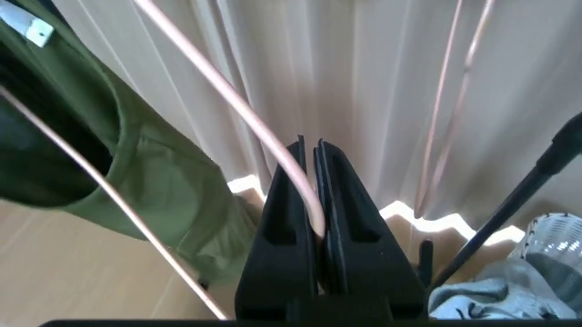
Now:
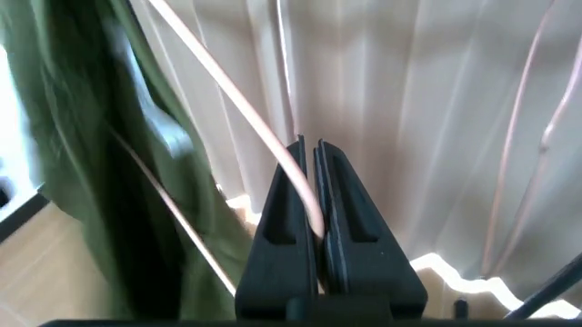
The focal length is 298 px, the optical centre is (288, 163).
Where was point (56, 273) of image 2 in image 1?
[20, 271]
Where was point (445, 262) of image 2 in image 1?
[410, 208]
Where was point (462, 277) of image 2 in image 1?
[427, 218]
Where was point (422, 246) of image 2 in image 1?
[387, 196]
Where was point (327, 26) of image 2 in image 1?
out of view
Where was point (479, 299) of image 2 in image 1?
[443, 235]
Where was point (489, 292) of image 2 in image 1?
[451, 228]
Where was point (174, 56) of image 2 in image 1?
[98, 21]
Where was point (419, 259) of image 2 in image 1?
[386, 208]
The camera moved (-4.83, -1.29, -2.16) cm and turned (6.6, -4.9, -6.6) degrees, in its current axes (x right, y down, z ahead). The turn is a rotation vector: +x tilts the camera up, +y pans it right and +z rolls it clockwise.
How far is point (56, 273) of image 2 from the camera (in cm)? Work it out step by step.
Same point in image 1: (20, 271)
Lens distortion: small
Without the rotation = (20, 271) rotated by (-6.6, 4.9, 6.6) degrees = (41, 272)
Disparity in x = 41 − 56 = -15 px
Pixels from centre = 41 − 288 = -247 px
Depth = (focal length × move right − pixels from centre × move ahead) / disparity = (298 × (-4.83) − (-247) × (-2.16)) / (-15) = (-1439.34 − 533.52) / (-15) = -1972.86 / (-15) = 131.5 cm
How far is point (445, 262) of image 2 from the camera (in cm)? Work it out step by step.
Same point in image 1: (410, 208)
Lens distortion: small
Without the rotation = (410, 208) rotated by (-6.6, 4.9, 6.6) degrees = (436, 263)
Disparity in x = 436 − 445 = -9 px, too small to triangulate
Estimated depth ≈ 108.8 cm
